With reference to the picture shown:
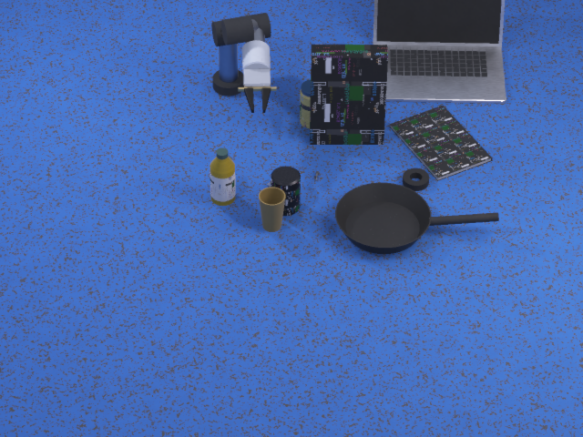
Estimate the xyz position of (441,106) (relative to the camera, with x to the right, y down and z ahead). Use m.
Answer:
(0.400, -0.298, 5.347)

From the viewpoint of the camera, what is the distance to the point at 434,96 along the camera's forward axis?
5.38 metres

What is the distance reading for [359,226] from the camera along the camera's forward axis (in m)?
5.01

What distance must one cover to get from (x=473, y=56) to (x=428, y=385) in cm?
122.2

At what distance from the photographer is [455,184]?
513.8cm

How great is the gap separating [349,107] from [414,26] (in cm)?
47.0

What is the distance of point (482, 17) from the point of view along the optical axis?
550.0cm

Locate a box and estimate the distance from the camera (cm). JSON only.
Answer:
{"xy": [348, 94], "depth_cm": 513.1}

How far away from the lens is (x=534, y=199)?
509.6 centimetres

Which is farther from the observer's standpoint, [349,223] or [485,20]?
[485,20]

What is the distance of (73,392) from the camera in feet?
15.10

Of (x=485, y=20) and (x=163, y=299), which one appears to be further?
(x=485, y=20)

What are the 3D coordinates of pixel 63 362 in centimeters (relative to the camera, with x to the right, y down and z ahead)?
(-53.3, 33.7, 467.1)

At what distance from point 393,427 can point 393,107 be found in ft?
3.71

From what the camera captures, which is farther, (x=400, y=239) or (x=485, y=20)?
(x=485, y=20)

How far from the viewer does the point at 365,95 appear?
16.842ft

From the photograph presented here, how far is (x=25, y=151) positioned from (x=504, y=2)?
1.37 m

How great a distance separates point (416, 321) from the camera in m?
4.78
